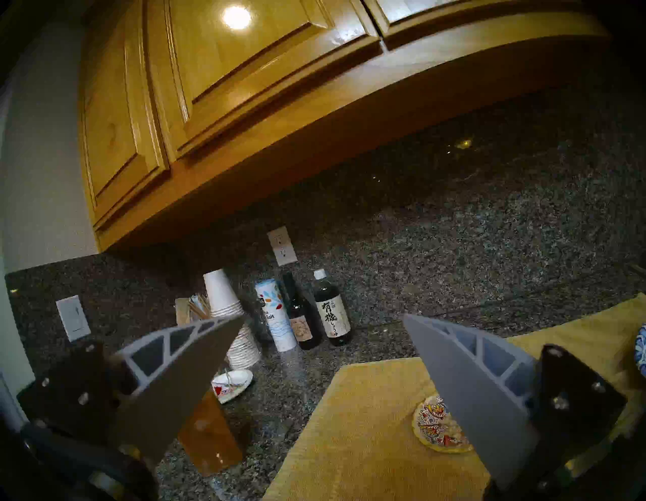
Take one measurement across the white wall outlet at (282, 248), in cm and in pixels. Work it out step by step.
Actual span ≈ 10.8 cm
Endpoints: (276, 229), (288, 263)
Span in pixels = √((288 − 276)² + (263 − 229)²) = 36 px
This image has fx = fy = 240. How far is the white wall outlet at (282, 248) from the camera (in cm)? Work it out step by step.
Depth = focal length × actual span / span in pixels = 240 × 10.8 / 36 = 72.0 cm
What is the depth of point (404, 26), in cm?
27.6
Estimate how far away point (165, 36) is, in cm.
41.1
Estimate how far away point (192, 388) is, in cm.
7.5
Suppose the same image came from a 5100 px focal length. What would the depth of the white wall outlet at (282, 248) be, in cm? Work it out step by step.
Depth = focal length × actual span / span in pixels = 5100 × 10.8 / 36 = 1530.0 cm
